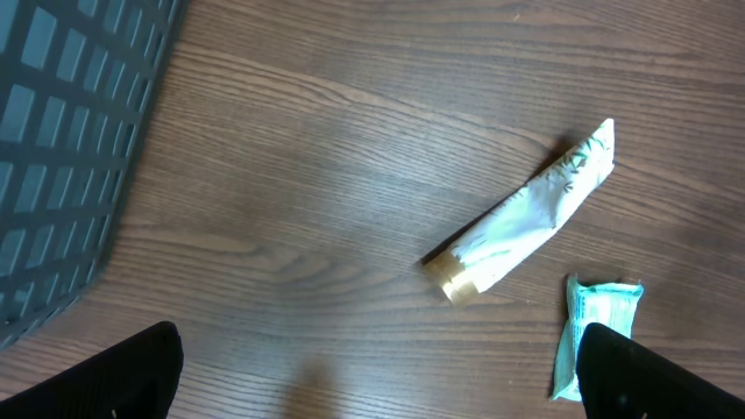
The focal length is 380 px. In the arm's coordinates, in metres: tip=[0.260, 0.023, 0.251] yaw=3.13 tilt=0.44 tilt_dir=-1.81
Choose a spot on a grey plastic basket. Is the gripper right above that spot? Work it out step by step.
Grey plastic basket: at (84, 47)
Where the gripper would land: (343, 239)
Error right in the image ≈ -0.150 m
Error up in the image ≈ 0.121 m
Image right, in the arm's axes = (cos(yaw), sin(yaw)) = (cos(3.13), sin(3.13)) = (-1.000, 0.012)
Image up, in the arm's axes = (-sin(yaw), cos(yaw)) = (-0.012, -1.000)
Move = error right × image right + error up × image up = -0.150 × (-1.000, 0.012) + 0.121 × (-0.012, -1.000) = (0.149, -0.123) m
Goal = tip + move = (0.260, 0.023) + (0.149, -0.123) = (0.409, -0.100) m
Length of the move = √(0.149² + (-0.123)²) = 0.193 m
Lined up (within 0.02 m)? 0.193 ≥ 0.02, so no
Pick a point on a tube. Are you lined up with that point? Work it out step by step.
Tube: at (524, 221)
Where the gripper would land: (343, 239)
Error right in the image ≈ 0.161 m
Error up in the image ≈ 0.020 m
Image right, in the arm's axes = (cos(yaw), sin(yaw)) = (cos(3.13), sin(3.13)) = (-1.000, 0.012)
Image up, in the arm's axes = (-sin(yaw), cos(yaw)) = (-0.012, -1.000)
Move = error right × image right + error up × image up = 0.161 × (-1.000, 0.012) + 0.020 × (-0.012, -1.000) = (-0.161, -0.018) m
Goal = tip + move = (0.260, 0.023) + (-0.161, -0.018) = (0.099, 0.005) m
Length of the move = √((-0.161)² + (-0.018)²) = 0.162 m
Lined up (within 0.02 m)? 0.162 ≥ 0.02, so no
